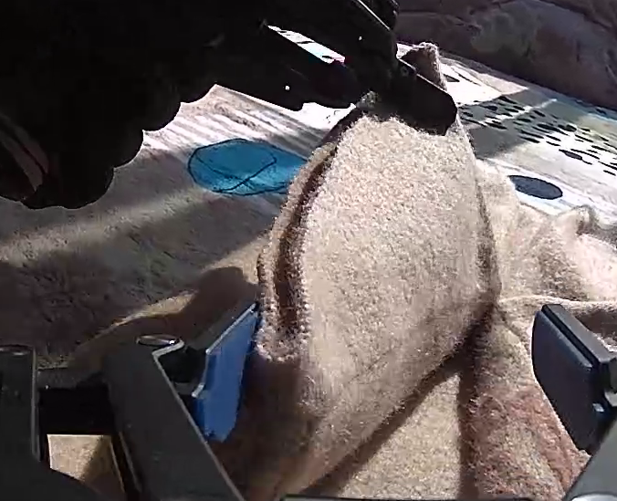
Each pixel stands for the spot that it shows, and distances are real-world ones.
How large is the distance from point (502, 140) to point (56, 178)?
0.620m

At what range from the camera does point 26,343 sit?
0.238 m

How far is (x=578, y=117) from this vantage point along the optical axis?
1094 millimetres

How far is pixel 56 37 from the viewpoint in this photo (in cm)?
21.8

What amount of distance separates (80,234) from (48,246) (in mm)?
22

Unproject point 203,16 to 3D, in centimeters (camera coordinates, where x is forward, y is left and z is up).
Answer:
(23.7, 4.0, 8.3)

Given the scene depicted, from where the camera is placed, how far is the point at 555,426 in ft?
0.725

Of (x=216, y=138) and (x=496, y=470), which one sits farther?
(x=216, y=138)

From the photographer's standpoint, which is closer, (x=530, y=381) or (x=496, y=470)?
(x=496, y=470)

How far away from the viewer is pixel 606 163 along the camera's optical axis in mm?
774

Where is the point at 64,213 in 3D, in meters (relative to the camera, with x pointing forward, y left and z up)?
(0.330, 0.124, 0.016)

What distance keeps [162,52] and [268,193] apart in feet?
0.634

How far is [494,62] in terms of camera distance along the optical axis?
1.426 meters

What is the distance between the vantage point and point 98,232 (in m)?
0.322

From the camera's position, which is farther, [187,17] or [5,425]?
[187,17]

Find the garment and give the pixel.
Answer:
(393, 259)

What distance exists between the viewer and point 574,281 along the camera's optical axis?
13.59 inches

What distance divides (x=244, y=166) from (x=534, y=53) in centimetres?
116.6
